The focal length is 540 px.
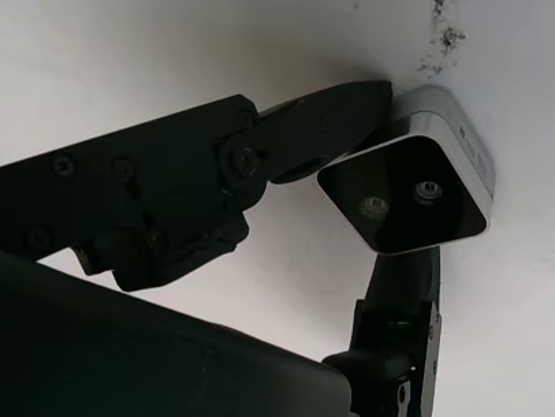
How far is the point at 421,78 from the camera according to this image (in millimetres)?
150

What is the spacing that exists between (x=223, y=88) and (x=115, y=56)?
0.038 meters

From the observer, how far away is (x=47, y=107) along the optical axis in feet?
0.699

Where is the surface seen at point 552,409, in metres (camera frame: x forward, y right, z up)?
(0.278, 0.150, -0.110)

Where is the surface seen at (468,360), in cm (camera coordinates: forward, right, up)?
(26.3, 9.7, -7.7)

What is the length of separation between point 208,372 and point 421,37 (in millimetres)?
108

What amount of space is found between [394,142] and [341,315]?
0.150 metres

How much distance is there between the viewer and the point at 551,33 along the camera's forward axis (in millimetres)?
128

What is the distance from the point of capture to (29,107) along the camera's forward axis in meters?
0.217

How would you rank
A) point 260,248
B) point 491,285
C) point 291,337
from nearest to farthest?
1. point 491,285
2. point 260,248
3. point 291,337

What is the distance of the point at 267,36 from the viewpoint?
15.6cm

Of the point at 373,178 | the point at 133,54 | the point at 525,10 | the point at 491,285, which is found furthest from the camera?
the point at 491,285

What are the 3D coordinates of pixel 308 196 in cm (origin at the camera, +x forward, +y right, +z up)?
(20.4, 1.2, 0.4)

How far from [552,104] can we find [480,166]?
0.025 meters

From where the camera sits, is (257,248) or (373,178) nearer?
(373,178)

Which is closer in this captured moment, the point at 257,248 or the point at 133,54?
the point at 133,54

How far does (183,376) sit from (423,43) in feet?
0.362

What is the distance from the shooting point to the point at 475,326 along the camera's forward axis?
0.237 meters

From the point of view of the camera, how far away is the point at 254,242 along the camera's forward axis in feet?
0.786

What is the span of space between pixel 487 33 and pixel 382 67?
0.029 meters

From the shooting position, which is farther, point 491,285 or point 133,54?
point 491,285

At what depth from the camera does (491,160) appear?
16.2 cm

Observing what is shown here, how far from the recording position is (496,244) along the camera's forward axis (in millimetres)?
191
